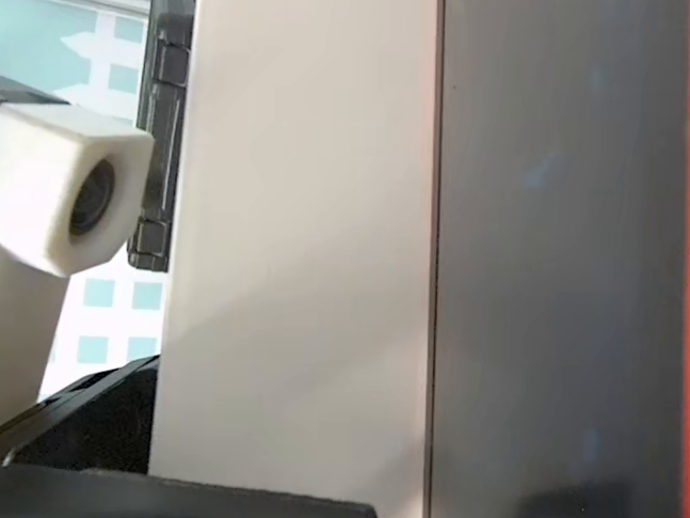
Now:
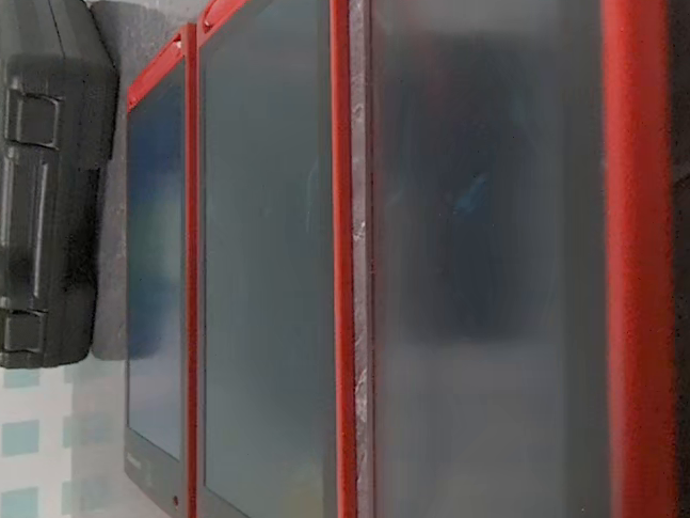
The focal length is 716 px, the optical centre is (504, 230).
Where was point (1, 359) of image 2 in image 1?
[135, 260]
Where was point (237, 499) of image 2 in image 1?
hidden
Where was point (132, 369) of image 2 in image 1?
hidden
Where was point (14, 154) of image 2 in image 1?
[156, 91]
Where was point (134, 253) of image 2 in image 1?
hidden
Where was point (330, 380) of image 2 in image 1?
hidden
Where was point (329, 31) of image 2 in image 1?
out of view
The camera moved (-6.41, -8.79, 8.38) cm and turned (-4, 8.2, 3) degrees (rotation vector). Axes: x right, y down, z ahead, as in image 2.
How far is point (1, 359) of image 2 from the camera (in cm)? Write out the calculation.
In image 1: (135, 260)
Lens distortion: small, but non-square pixels can throw off triangulation
Depth by eye ≈ 52.9 cm
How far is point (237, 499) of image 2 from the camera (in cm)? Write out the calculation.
In image 1: hidden, so can't triangulate
Depth by eye ≈ 27.9 cm
